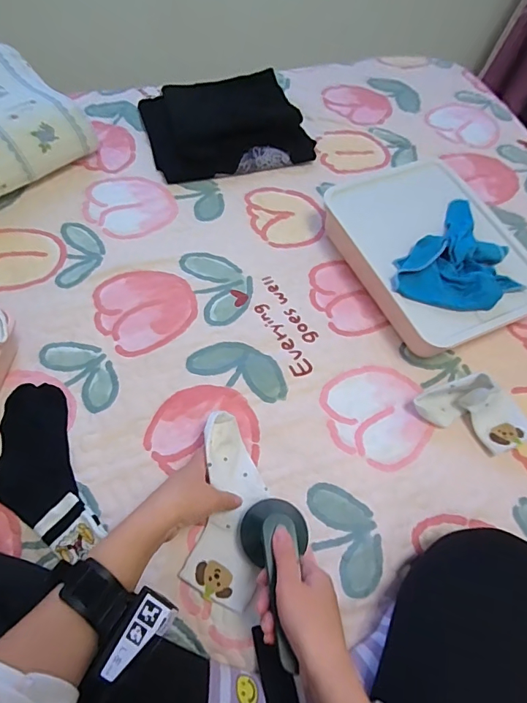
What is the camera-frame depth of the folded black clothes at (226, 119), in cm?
78.3
